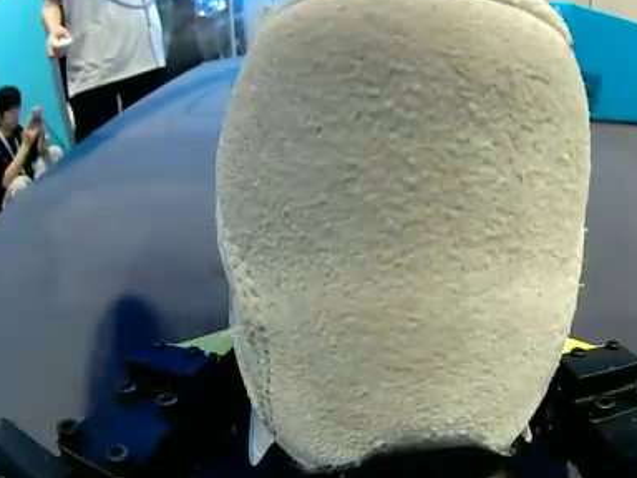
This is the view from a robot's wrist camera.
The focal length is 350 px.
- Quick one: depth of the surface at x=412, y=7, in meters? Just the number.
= 0.044
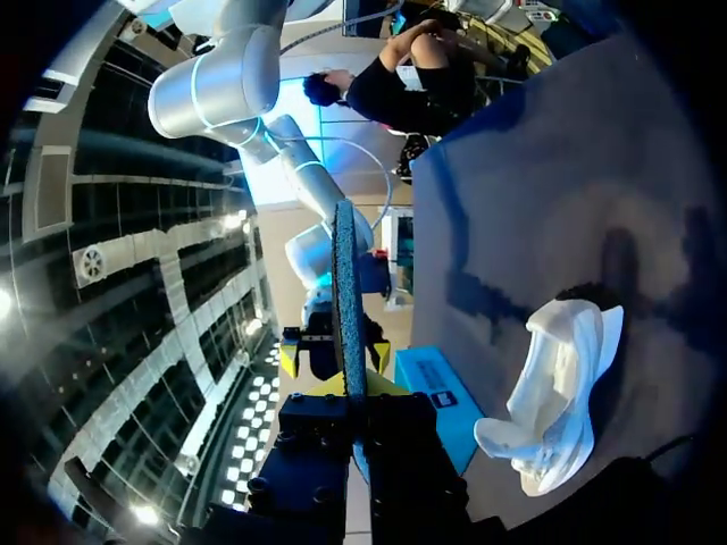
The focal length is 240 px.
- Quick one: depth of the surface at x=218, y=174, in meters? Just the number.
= 5.493
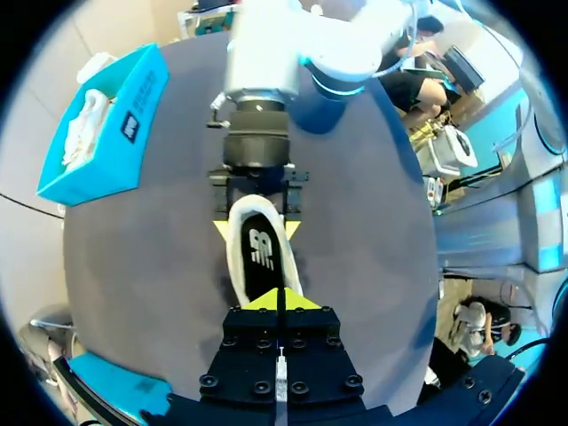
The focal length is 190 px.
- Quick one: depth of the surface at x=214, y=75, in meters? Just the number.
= 0.363
